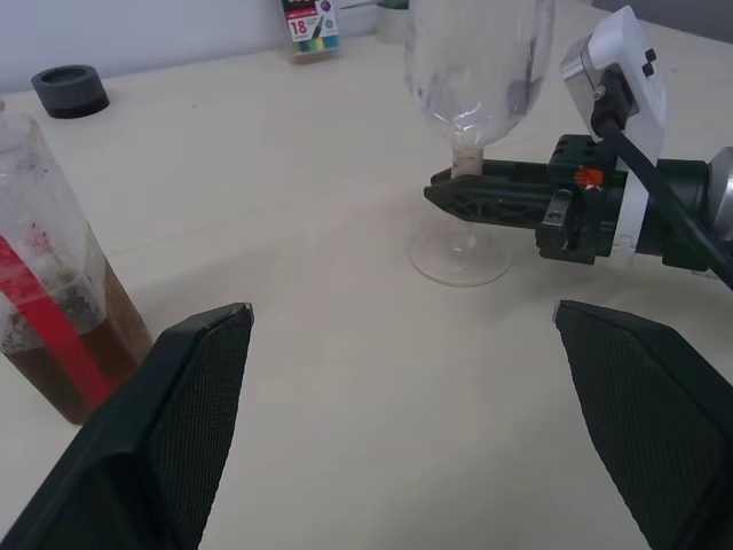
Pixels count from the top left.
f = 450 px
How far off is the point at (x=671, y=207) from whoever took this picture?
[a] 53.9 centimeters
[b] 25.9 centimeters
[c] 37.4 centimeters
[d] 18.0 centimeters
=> d
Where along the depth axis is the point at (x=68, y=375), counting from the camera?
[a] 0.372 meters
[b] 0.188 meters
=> b
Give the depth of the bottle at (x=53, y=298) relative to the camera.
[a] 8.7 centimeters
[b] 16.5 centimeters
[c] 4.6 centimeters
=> b
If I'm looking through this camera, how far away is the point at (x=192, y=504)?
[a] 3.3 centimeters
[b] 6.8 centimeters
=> b
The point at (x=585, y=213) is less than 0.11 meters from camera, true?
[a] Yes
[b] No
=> b
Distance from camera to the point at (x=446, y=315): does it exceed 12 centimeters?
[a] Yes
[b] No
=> a
